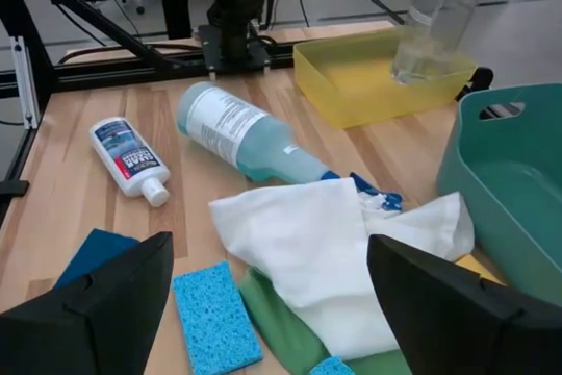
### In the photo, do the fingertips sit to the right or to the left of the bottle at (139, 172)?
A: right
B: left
A

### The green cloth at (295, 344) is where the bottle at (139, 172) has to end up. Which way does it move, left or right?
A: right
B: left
A

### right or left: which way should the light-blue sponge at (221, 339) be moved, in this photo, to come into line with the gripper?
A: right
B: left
A

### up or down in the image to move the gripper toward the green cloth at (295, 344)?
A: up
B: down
B

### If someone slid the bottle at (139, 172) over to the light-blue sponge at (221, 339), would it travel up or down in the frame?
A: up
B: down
B

